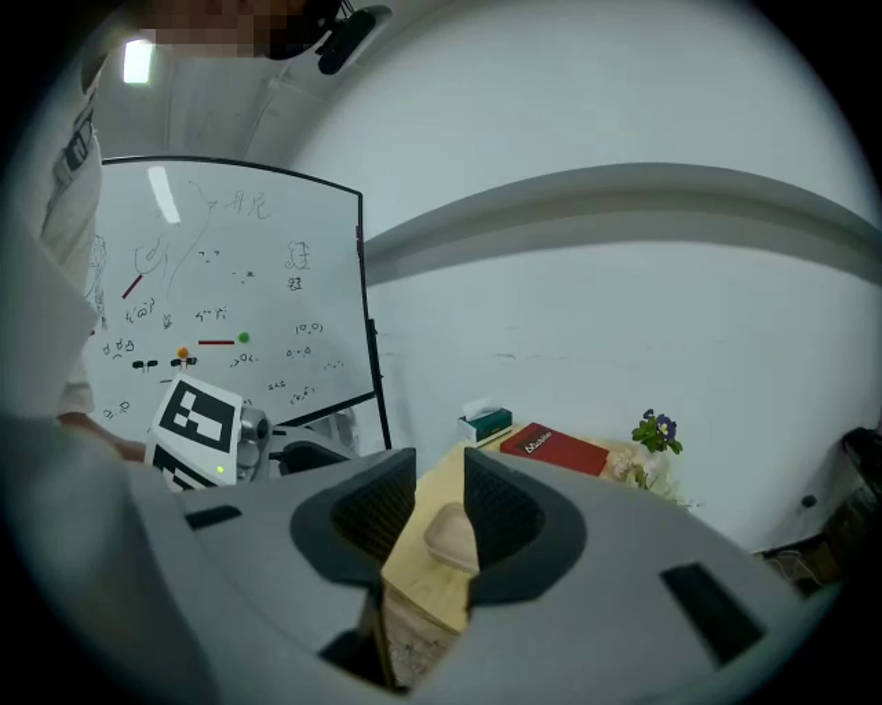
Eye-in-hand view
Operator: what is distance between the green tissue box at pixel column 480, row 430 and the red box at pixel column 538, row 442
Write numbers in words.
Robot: sixteen centimetres
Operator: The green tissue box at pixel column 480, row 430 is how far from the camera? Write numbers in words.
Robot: fifty-five centimetres
